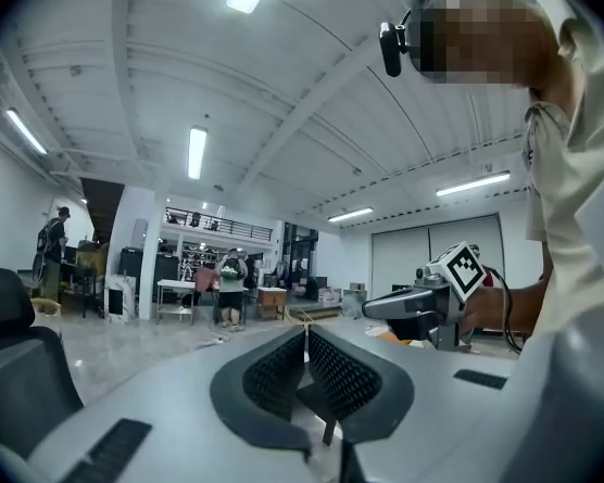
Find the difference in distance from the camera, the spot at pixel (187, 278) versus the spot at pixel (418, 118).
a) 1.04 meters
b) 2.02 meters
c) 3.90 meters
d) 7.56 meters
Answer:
b
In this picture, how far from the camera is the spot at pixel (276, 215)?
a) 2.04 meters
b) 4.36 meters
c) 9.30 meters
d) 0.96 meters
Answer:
b
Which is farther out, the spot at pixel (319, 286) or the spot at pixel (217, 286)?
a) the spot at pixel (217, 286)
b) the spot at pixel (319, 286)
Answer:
b
